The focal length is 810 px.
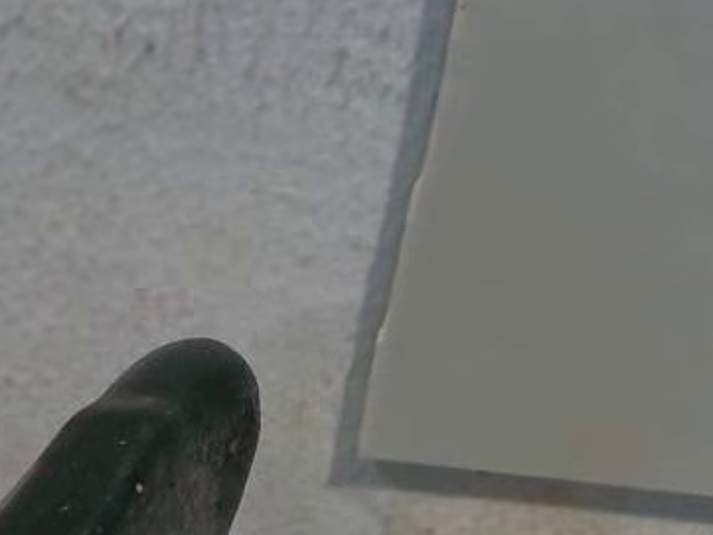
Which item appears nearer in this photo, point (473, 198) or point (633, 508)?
point (473, 198)

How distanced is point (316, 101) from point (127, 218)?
38 mm

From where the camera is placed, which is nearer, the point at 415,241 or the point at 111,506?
the point at 111,506

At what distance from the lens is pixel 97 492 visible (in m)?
0.067

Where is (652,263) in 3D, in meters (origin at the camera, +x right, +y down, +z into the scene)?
(0.053, -0.001, 0.139)

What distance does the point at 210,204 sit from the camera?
0.140 metres

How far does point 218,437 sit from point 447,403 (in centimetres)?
7.3

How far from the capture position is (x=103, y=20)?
129 mm

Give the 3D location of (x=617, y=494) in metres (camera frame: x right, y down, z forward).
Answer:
(0.055, 0.048, 0.162)

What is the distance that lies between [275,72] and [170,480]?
7.6 cm

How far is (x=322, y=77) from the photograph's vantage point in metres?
0.131

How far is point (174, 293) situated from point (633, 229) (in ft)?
0.265

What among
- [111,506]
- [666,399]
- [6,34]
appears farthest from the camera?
[666,399]

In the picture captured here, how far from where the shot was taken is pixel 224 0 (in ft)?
0.418

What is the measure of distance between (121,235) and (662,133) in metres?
0.092

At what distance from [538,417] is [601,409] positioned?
0.013m

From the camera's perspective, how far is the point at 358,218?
13.9 cm

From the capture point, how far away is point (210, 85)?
132 millimetres

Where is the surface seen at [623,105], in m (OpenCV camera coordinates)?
(0.043, -0.026, 0.128)

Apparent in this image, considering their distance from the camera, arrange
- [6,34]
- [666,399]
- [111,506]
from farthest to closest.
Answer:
[666,399]
[6,34]
[111,506]

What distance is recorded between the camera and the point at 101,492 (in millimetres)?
67

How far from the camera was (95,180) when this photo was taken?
13.8cm

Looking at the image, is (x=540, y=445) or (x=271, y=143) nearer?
(x=271, y=143)
